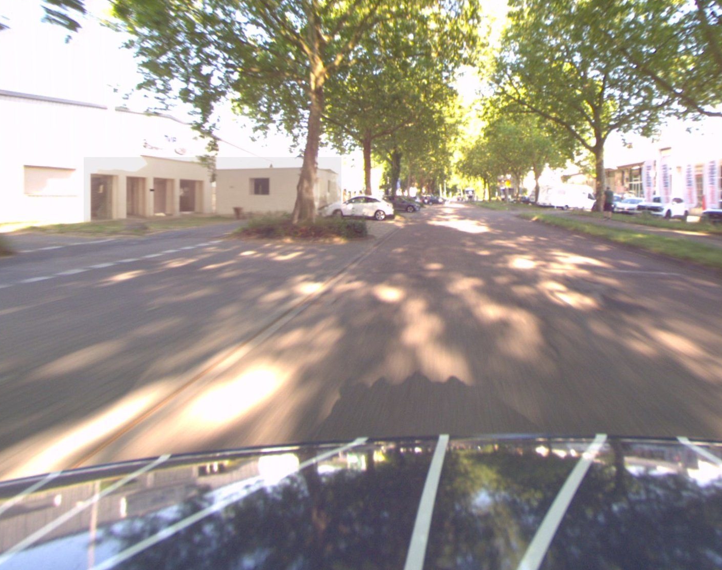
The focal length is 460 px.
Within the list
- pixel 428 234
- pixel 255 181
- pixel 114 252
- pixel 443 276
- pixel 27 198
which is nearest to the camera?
pixel 443 276

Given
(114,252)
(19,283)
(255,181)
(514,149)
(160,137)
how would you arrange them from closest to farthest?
(19,283) < (114,252) < (160,137) < (514,149) < (255,181)

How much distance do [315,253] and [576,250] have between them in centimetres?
954

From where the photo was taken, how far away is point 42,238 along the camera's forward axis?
15386 mm

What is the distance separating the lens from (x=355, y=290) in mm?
8807

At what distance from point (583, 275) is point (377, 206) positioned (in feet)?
56.5

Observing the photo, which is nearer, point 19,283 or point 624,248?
point 19,283

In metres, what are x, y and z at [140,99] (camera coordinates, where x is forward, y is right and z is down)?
(17.19, -7.62, -6.60)

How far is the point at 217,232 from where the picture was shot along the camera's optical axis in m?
17.7

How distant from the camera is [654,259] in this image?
11.3m

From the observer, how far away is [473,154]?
61971 mm

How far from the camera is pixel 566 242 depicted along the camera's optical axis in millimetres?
19050

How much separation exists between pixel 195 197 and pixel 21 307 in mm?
29497

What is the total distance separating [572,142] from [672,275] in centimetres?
2350

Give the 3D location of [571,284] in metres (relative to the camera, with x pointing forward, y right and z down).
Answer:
(9.30, 4.45, 0.03)

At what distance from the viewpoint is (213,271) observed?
10658 mm

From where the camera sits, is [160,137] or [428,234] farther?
[160,137]

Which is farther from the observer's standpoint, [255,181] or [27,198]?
[255,181]

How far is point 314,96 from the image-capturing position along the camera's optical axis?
51.3ft

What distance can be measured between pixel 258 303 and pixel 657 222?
24.7 meters

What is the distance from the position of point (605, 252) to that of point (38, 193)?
79.0 feet

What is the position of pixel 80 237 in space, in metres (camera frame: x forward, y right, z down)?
(15.52, -8.12, -1.55)

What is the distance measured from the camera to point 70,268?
1065 centimetres
